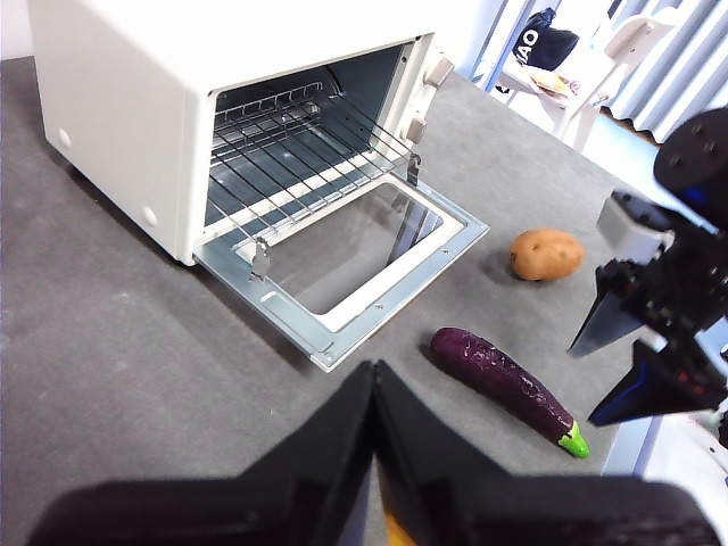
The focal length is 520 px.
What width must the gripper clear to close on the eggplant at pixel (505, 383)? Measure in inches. approx. 1.6 inches
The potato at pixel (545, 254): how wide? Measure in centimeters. approx. 6.3 centimeters
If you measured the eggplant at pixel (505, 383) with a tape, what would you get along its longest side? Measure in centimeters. approx. 15.7 centimeters
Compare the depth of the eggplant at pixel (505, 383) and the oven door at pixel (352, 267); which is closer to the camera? the eggplant
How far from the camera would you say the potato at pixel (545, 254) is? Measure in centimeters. approx. 59.4 centimeters
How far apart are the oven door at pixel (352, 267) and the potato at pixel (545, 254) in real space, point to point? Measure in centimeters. approx. 22.5 centimeters
